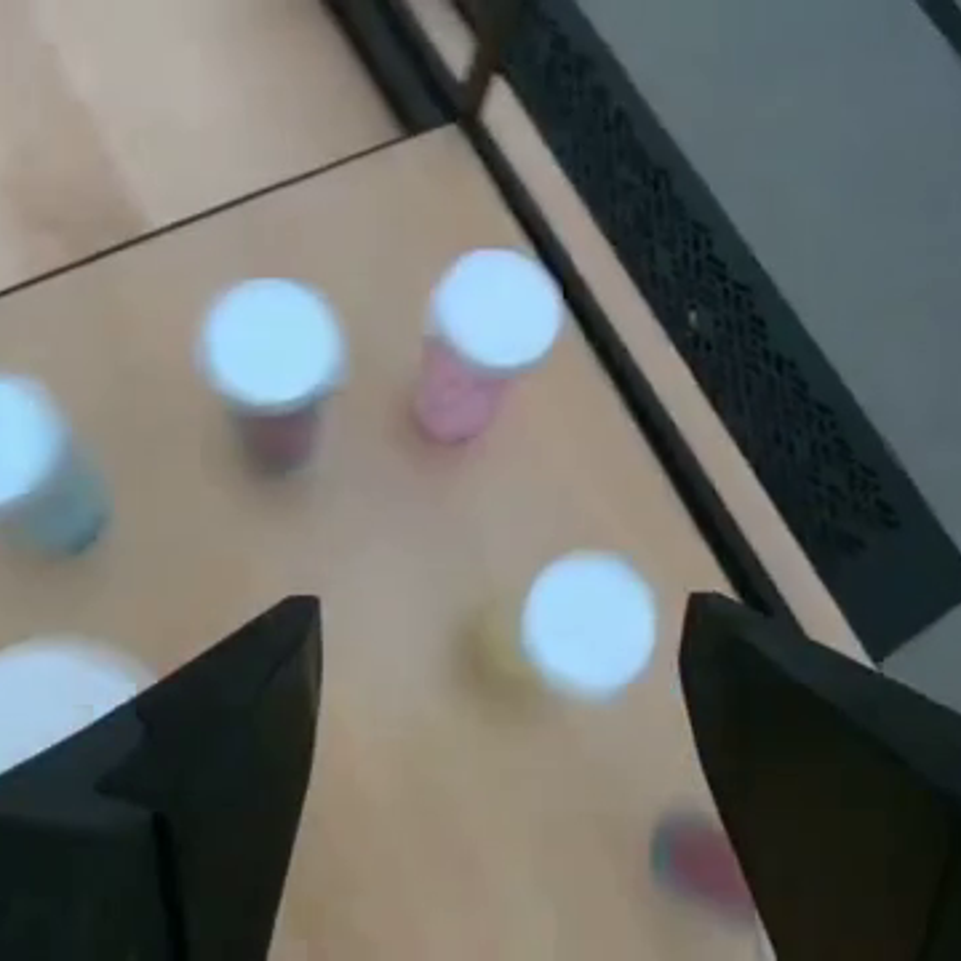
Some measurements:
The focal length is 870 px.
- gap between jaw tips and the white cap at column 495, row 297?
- ~3.5 in
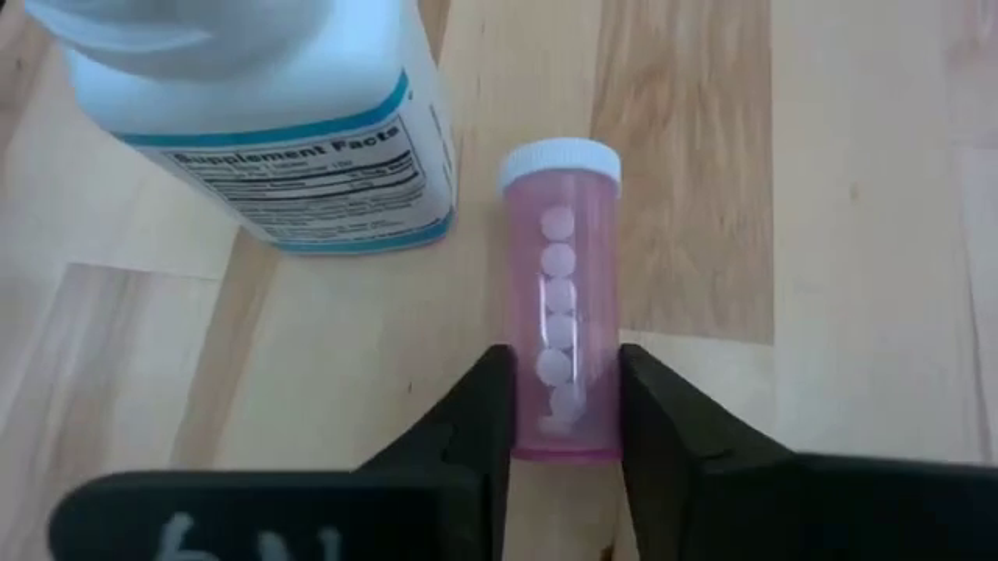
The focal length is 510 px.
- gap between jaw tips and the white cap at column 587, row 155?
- ~1.8 in
